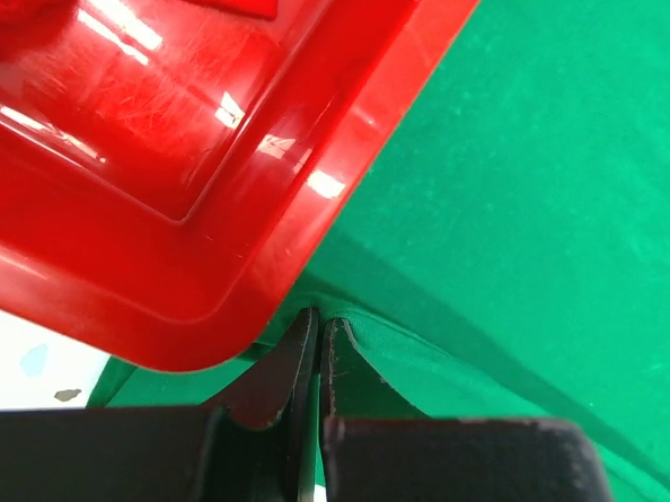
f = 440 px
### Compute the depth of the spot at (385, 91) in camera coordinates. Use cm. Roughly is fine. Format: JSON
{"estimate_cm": 10}

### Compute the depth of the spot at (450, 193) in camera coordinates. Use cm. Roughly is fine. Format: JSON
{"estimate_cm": 20}

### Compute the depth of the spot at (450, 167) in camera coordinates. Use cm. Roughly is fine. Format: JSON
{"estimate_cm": 20}

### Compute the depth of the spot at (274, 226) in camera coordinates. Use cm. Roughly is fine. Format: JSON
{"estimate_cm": 10}

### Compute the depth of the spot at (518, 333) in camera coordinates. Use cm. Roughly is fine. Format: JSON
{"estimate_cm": 24}

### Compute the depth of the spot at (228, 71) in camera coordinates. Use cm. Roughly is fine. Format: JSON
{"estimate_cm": 16}

